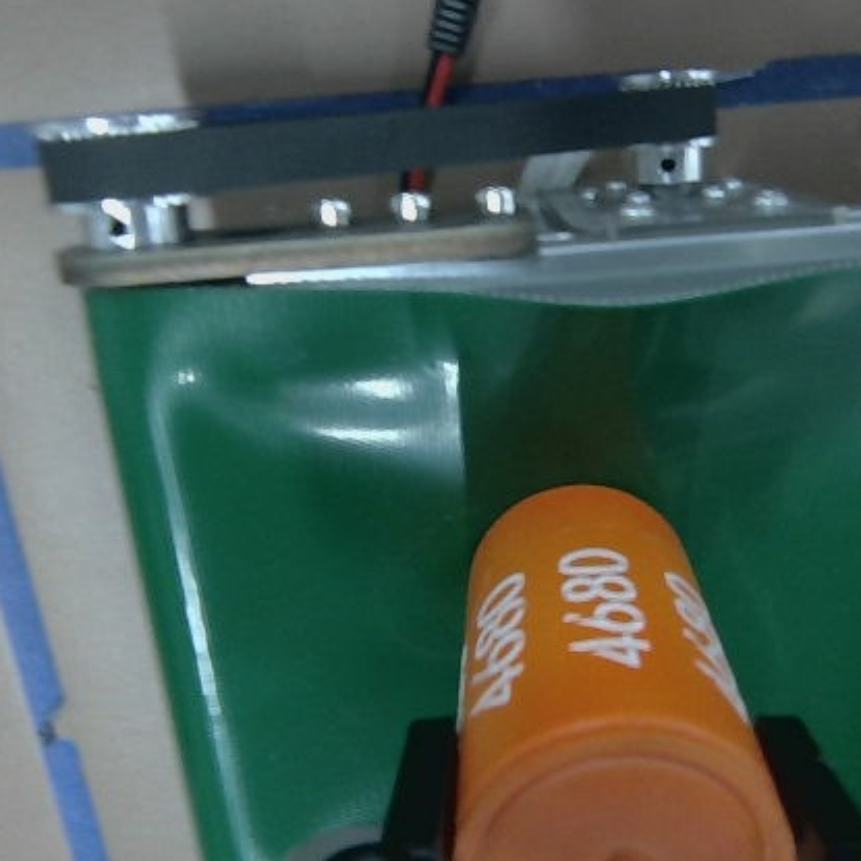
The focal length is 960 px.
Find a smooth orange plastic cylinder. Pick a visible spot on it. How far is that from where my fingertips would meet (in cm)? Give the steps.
Where the fingertips would meet: pixel (603, 772), depth ≈ 16.0 cm
Smooth orange plastic cylinder: pixel (617, 797), depth ≈ 12.3 cm
Ahead = object depth - fingertip depth = 12.3 - 16.0 = -3.7 cm
Right of the fingertips ≈ -0.1 cm
Down from the fingertips ≈ -1.0 cm
Distance = √(ahead² + right² + down²) = √((-3.7)² + (-0.1)² + (-1.0)²) = 3.8 cm
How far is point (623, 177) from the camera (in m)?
0.222
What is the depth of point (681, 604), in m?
0.154
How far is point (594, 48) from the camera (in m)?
0.220
